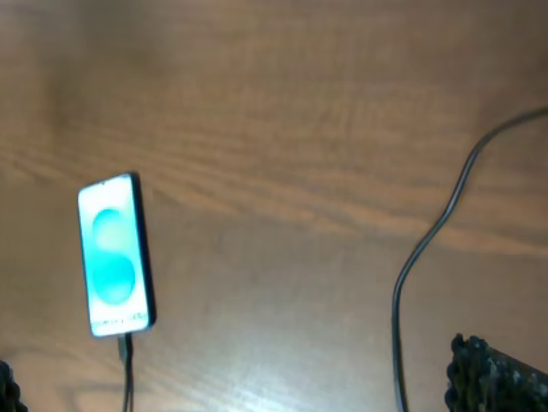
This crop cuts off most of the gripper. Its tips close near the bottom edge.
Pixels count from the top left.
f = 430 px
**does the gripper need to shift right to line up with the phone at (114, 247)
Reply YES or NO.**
NO

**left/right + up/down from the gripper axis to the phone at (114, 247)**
11cm to the left, 12cm down

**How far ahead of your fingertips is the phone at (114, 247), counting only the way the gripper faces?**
~32cm

